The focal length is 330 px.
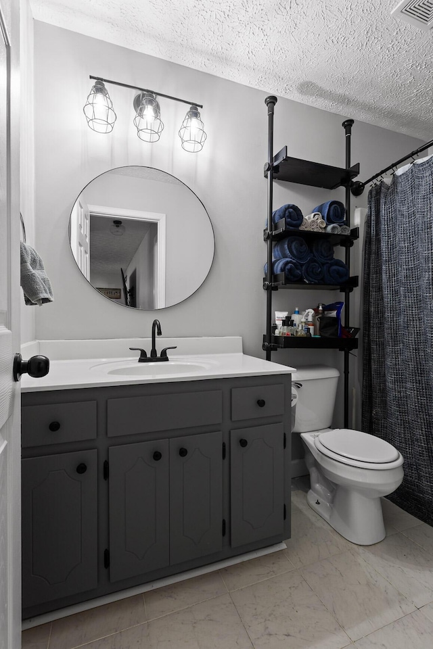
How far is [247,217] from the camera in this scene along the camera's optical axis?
2.04m

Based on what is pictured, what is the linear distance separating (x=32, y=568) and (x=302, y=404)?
144 cm

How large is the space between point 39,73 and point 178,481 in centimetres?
199

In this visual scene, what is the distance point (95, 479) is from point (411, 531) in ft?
5.22

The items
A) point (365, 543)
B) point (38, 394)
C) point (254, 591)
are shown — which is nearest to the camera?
point (38, 394)

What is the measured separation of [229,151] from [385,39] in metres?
0.94

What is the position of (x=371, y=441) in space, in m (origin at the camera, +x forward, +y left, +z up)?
(1.71, -0.80, -0.61)

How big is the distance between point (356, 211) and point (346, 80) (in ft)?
2.56

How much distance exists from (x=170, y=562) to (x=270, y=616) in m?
0.41

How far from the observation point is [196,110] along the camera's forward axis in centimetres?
181

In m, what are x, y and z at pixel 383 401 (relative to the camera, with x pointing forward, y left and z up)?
(2.10, -1.06, -0.49)

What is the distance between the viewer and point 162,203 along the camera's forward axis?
182 centimetres

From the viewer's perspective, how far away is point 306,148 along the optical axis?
218 cm

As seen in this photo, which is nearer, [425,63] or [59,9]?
[59,9]

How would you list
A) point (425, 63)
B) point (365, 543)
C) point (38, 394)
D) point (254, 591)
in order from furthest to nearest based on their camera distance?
point (425, 63)
point (365, 543)
point (254, 591)
point (38, 394)

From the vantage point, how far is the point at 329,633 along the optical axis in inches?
45.0

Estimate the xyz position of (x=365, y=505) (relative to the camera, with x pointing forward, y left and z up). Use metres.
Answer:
(1.58, -0.72, -0.87)

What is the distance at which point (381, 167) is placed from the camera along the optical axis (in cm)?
244

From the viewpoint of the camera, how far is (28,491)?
1.10 m

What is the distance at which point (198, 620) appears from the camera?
1.19m

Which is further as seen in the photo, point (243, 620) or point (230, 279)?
point (230, 279)

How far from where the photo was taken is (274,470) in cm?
147
